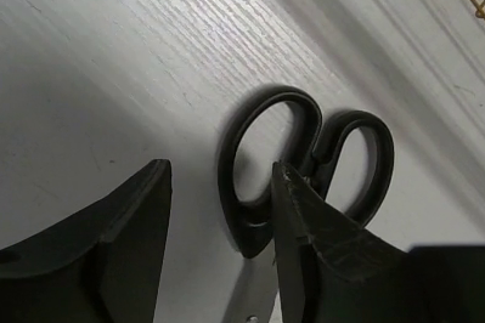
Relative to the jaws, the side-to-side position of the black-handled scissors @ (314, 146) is 0.033 meters to the right.
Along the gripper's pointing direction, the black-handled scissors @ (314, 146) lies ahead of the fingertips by 0.019 meters.
